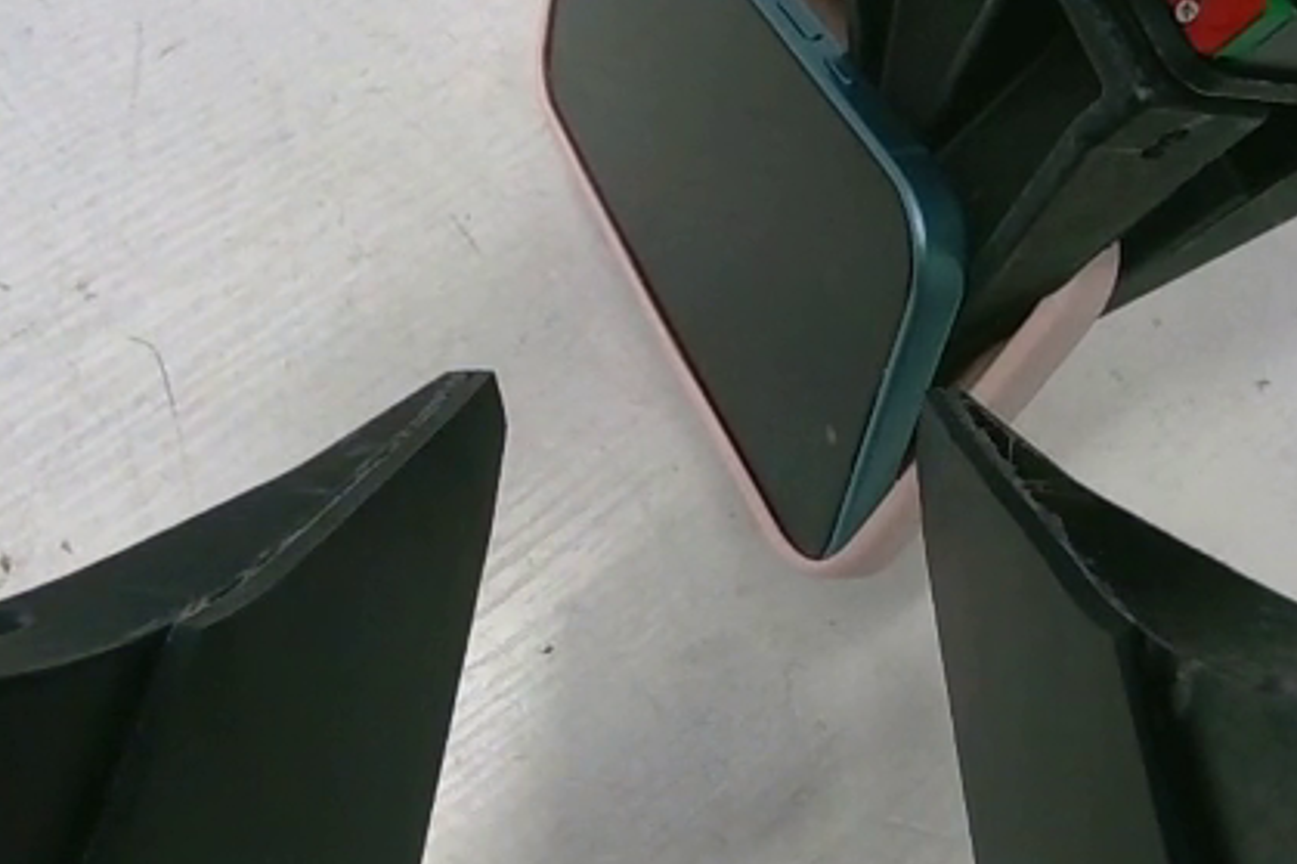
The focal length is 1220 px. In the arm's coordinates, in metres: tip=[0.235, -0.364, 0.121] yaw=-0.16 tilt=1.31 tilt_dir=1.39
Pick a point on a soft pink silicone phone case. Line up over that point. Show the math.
Soft pink silicone phone case: pixel (1004, 382)
Spot straight below the gripper: (674, 566)
Error right in the picture ≈ 0.040 m
Error up in the picture ≈ 0.009 m
Picture right, in the arm's axes = (cos(yaw), sin(yaw)) = (cos(-0.16), sin(-0.16)) = (0.987, -0.159)
Picture up, in the arm's axes = (-sin(yaw), cos(yaw)) = (0.159, 0.987)
Move = error right × picture right + error up × picture up = 0.040 × (0.987, -0.159) + 0.009 × (0.159, 0.987) = (0.041, 0.003) m
Goal = tip + move = (0.235, -0.364) + (0.041, 0.003) = (0.276, -0.361) m
Length of the move = √(0.041² + 0.003²) = 0.041 m
Lined up before the move (within 0.02 m)? 0.041 ≥ 0.02, so no
